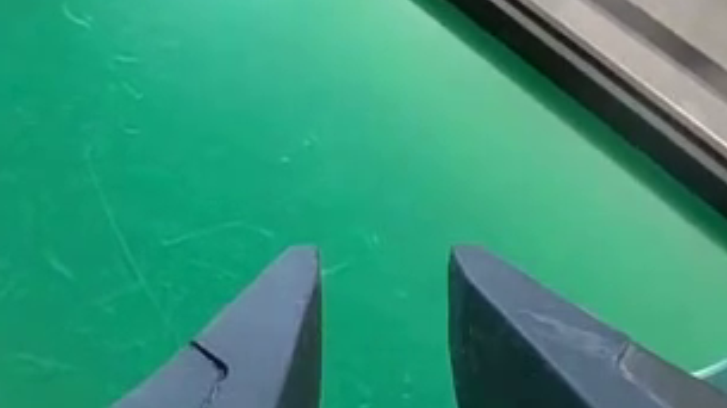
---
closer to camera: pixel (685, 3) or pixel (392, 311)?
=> pixel (392, 311)
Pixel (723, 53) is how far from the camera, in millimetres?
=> 1807 millimetres
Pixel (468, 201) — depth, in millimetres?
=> 358 millimetres
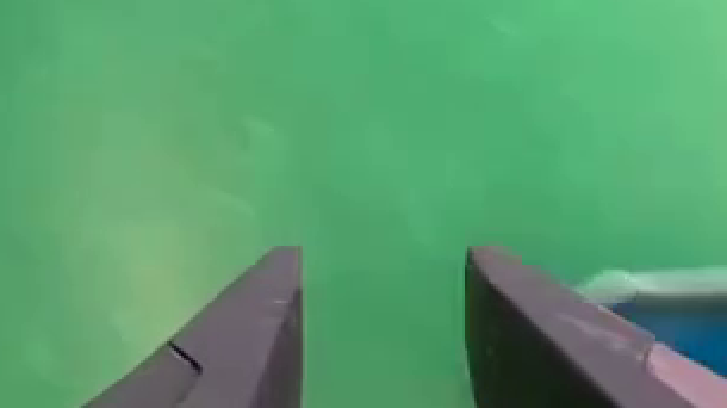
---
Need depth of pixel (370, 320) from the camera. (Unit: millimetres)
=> 274 millimetres
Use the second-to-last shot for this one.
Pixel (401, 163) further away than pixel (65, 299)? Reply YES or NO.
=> YES
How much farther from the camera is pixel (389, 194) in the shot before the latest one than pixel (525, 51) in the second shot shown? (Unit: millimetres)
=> 66 millimetres
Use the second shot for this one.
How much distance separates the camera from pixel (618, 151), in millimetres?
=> 284 millimetres
